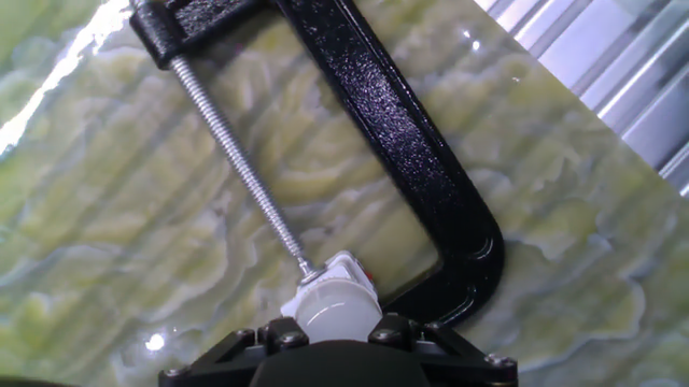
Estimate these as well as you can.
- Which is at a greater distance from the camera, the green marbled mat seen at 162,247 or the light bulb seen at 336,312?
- The green marbled mat
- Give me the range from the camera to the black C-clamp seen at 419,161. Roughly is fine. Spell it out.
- Three hundred thirty-three millimetres
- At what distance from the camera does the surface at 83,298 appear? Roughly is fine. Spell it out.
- Three hundred sixty-three millimetres
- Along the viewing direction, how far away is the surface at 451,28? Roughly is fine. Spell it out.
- Three hundred forty-two millimetres
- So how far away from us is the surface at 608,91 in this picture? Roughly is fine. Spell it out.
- Three hundred forty-one millimetres
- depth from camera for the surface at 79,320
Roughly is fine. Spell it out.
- Three hundred sixty-four millimetres
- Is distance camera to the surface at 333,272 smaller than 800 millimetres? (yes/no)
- Yes
